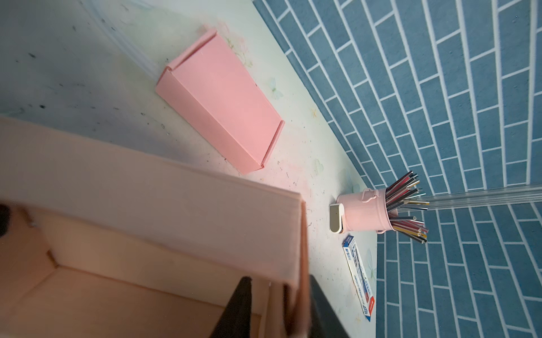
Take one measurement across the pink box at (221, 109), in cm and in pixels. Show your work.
Physical span ~ 10.9 cm
Opposite edges: (197, 130), (255, 83)
Span in pixels = sqrt((255 - 197)**2 + (130 - 83)**2) = 75 px
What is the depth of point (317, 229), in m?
0.41
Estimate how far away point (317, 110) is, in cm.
52.1
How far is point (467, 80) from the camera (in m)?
0.41
